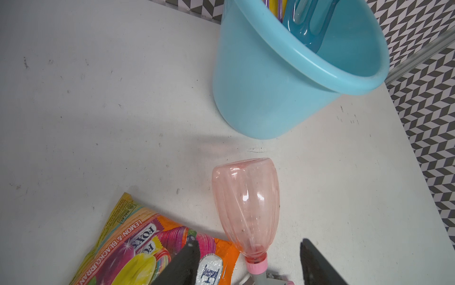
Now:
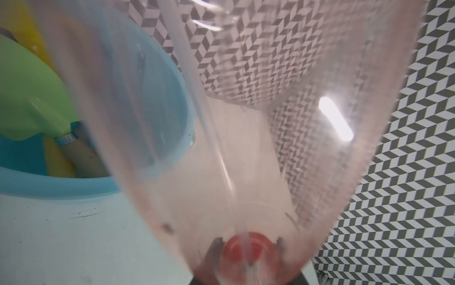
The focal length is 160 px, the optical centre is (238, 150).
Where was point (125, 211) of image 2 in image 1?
[277, 155]
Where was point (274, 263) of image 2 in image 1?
on the gripper
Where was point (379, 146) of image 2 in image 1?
out of view
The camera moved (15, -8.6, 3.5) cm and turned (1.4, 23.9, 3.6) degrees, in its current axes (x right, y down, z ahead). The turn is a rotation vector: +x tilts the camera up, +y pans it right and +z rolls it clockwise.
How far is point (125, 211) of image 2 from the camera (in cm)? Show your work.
Match in image 1: (277, 155)
Lens distortion: small
Corrected for the turn = (277, 155) rotated by (-1.4, -23.9, -3.6) degrees = (210, 159)
Disparity in x = 210 − 125 = 85 px
Pixels from centre = 210 − 238 = -28 px
Depth = (focal length × move right − pixels from centre × move ahead) / disparity = (160 × 15 − (-28) × 3.5) / 85 = (2400 − (-98)) / 85 = 2498 / 85 = 29.4 cm
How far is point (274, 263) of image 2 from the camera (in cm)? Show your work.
Match in image 1: it moves with the camera, so can't triangulate
Depth by eye ≈ 8.1 cm
